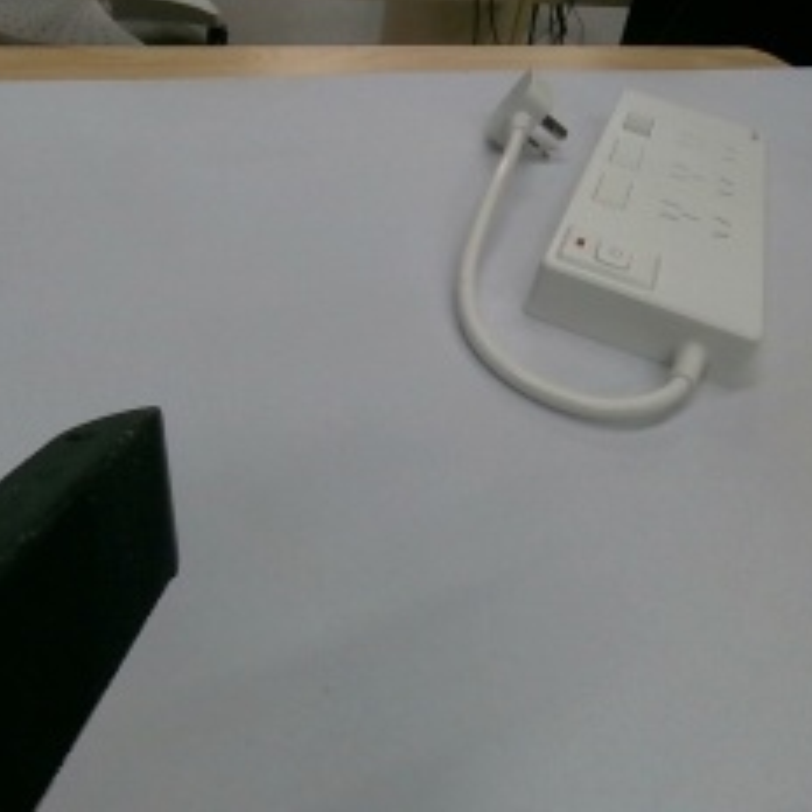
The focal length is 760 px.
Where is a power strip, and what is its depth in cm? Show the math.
Position in the image: (652, 264)
Edge pixels: (571, 200), (761, 263)
Span in pixels = sqrt((761 - 571)**2 + (263 - 200)**2) = 200 px
Actual span ~ 8.3 cm
Depth = focal length * actual span / span in pixels = 760 * 8.3 / 200 = 31.5 cm
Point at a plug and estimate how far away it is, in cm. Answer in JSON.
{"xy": [526, 99], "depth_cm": 38.1}
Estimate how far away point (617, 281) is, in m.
0.282
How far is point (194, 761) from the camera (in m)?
0.161
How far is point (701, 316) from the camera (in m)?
0.277
